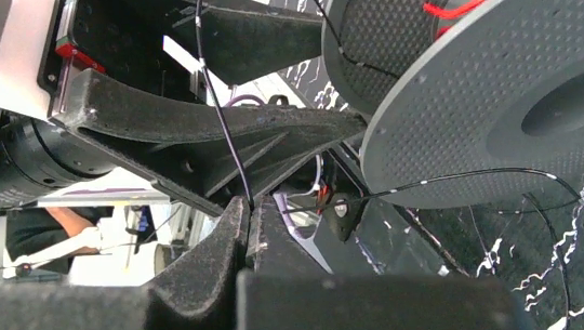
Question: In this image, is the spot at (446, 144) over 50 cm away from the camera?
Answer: No.

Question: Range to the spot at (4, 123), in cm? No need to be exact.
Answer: Approx. 22 cm.

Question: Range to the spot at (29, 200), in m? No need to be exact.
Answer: Approx. 0.25 m.

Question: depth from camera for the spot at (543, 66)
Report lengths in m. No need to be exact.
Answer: Approx. 0.16 m.

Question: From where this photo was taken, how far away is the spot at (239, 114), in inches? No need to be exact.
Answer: Approx. 8 in.

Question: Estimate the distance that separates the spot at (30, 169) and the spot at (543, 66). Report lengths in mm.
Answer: Approx. 222 mm.

